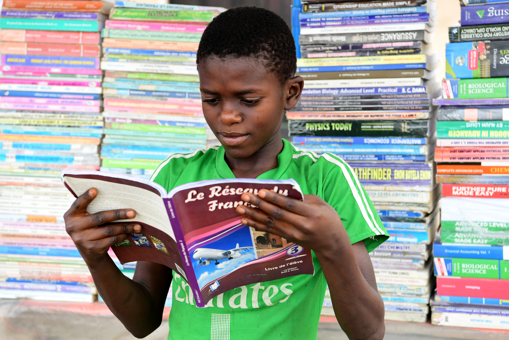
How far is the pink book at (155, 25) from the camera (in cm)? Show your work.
Edges: (105, 23), (204, 28)
True size ≈ 20.4 cm
Apparent size = √((204 - 105)² + (28 - 23)²) = 99 px
Focal length ≈ 1270 px
Distance from the camera = focal length × true size / apparent size = 1270 × 20.4 / 99 = 261.7 cm
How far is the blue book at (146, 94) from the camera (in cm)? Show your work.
Edges: (103, 90), (200, 96)
True size ≈ 20.2 cm
Apparent size = √((200 - 103)² + (96 - 90)²) = 97 px
Distance from the camera = focal length × true size / apparent size = 1270 × 20.2 / 97 = 264.5 cm
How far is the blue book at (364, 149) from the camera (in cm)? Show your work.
Edges: (298, 148), (433, 149)
True size ≈ 27.3 cm
Apparent size = √((433 - 298)² + (149 - 148)²) = 135 px
Distance from the camera = focal length × true size / apparent size = 1270 × 27.3 / 135 = 256.8 cm
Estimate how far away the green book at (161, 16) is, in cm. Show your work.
Edges: (109, 14), (213, 17)
True size ≈ 21.1 cm
Apparent size = √((213 - 109)² + (17 - 14)²) = 104 px
Distance from the camera = focal length × true size / apparent size = 1270 × 21.1 / 104 = 257.7 cm
